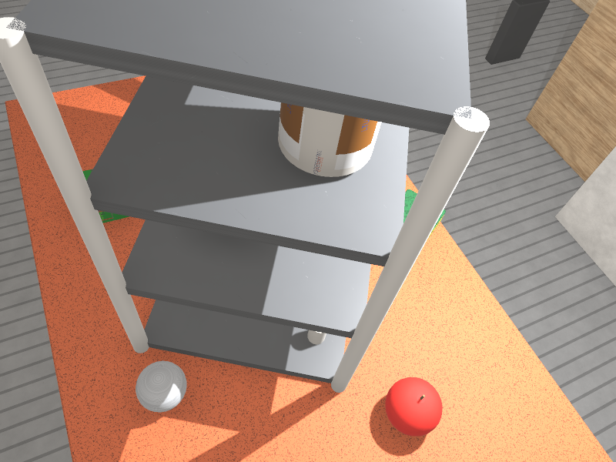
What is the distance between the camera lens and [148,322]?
60.3 centimetres

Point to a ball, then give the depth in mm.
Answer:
(161,386), 523 mm

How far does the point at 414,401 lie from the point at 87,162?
575 millimetres

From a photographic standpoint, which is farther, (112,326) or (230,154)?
(112,326)

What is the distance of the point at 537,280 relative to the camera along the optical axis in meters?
1.511

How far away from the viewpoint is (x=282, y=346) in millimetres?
604

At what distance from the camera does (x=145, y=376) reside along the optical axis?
529 mm

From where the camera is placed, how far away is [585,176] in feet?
5.797

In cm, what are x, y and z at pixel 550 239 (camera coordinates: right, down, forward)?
(78.7, 2.9, 160.9)

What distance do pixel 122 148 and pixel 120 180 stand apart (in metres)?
0.033

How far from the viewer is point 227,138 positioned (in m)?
0.415

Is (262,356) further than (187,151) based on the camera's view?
Yes

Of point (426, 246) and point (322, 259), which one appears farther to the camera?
point (426, 246)

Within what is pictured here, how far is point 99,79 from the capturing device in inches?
71.19

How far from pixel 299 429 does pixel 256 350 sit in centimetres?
10.2

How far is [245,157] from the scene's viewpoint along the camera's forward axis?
405 millimetres

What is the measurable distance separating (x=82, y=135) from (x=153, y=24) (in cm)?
58.1

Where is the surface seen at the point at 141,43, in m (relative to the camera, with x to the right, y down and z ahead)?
(-0.087, -0.098, 0.258)
